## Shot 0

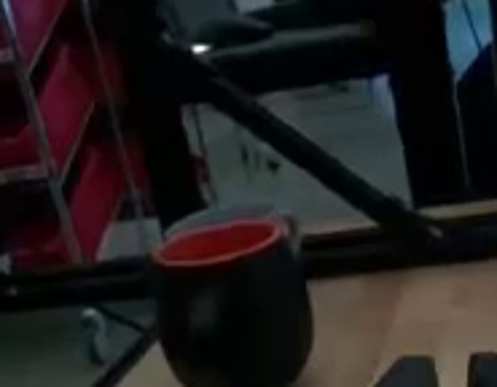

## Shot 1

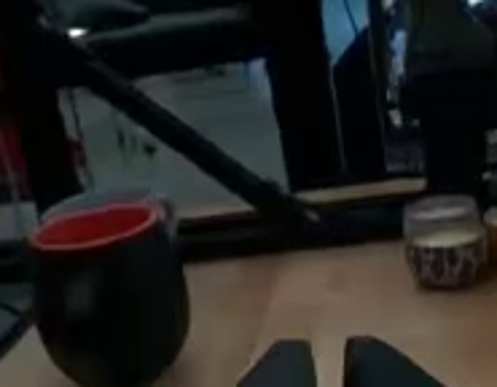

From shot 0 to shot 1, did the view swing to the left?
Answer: no
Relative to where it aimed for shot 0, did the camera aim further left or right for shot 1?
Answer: right
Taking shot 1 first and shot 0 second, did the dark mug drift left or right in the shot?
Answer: right
